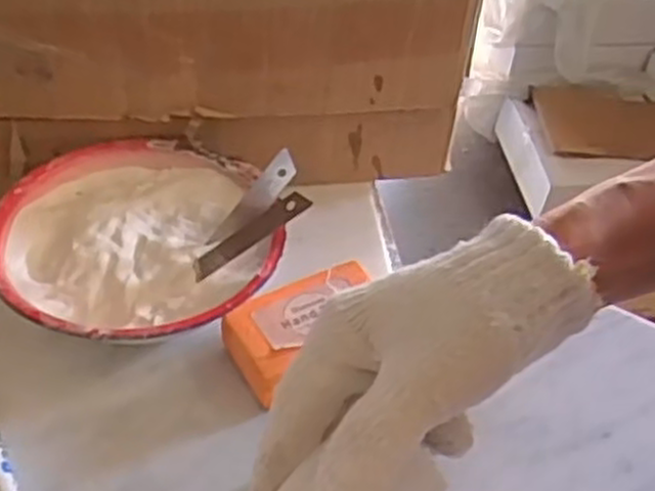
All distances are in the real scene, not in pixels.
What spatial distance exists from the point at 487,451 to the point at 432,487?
0.215 ft

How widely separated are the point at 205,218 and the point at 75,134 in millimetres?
107

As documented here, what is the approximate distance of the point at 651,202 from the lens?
30.8 centimetres

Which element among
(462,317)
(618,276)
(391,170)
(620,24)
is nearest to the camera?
(462,317)

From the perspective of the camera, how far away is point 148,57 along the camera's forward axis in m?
0.500

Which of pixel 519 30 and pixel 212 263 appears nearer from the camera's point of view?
pixel 212 263

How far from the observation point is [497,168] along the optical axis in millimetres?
1784

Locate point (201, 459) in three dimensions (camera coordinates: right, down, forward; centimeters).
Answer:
(-6.8, 11.5, 42.6)

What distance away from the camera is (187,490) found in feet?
1.354

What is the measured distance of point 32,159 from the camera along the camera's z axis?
547 millimetres

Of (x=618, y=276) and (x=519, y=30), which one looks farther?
(x=519, y=30)

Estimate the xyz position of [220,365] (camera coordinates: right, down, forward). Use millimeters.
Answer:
(-63, 71, 473)

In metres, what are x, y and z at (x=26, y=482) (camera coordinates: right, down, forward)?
(-0.150, 0.119, 0.404)

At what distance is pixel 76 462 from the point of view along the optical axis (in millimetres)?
419

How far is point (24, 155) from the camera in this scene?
54.5 cm

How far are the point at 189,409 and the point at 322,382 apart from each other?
17.8 cm

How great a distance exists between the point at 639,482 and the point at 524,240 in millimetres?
129

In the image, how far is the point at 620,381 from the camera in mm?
366

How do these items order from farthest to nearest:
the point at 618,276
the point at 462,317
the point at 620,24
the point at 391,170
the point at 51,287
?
the point at 620,24 > the point at 391,170 > the point at 51,287 > the point at 618,276 > the point at 462,317

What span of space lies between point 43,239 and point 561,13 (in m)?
1.255

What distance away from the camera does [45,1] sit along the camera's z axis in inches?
18.56

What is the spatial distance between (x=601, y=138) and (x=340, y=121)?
1.140m

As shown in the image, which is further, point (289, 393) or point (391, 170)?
point (391, 170)
